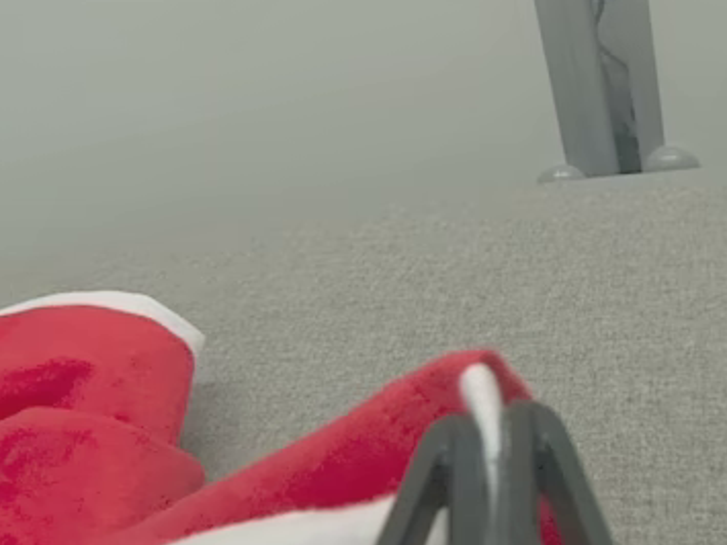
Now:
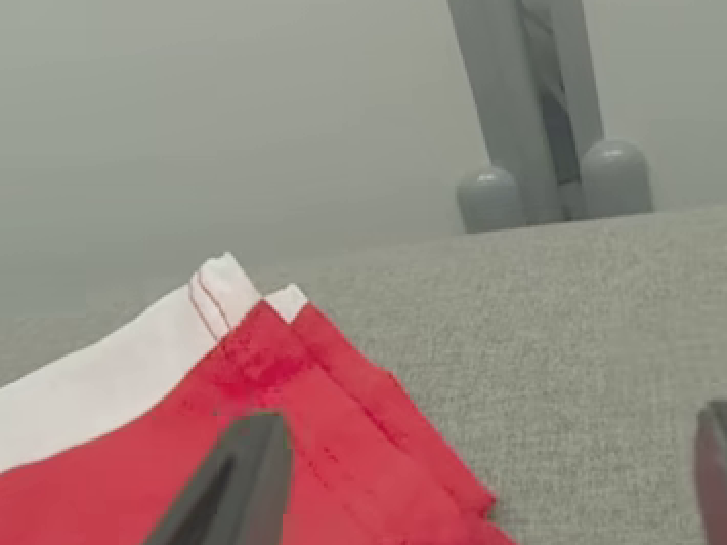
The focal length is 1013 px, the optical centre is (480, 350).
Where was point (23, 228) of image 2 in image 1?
[157, 215]
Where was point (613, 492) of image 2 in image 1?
[664, 306]
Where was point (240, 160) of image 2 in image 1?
[350, 162]
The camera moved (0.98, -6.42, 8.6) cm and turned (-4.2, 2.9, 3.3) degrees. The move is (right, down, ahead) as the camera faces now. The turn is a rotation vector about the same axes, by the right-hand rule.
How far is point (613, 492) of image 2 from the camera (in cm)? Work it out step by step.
In image 1: (664, 306)
Lens distortion: small
Corrected for the turn = (664, 306) rotated by (4.2, -2.9, -3.3) degrees = (607, 223)
Shift in y = 223 - 492 = -269 px
Pixels from centre = 223 - 350 = -127 px
Depth = (focal length × move down - pixels from centre × move ahead) / shift = (1013 × (-6.42) - (-127) × 8.6) / (-269) = (-6503.46 - (-1092.2)) / (-269) = -5411.26 / (-269) = 20.1 cm
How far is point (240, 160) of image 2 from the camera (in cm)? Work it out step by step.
In image 1: (350, 162)
Lens distortion: small
Corrected for the turn = (350, 162) rotated by (4.2, -2.9, -3.3) degrees = (282, 92)
Shift in y = 92 - 160 = -68 px
Pixels from centre = 92 - 350 = -258 px
Depth = (focal length × move down - pixels from centre × move ahead) / shift = (1013 × (-6.42) - (-258) × 8.6) / (-68) = (-6503.46 - (-2218.8)) / (-68) = -4284.66 / (-68) = 63.0 cm
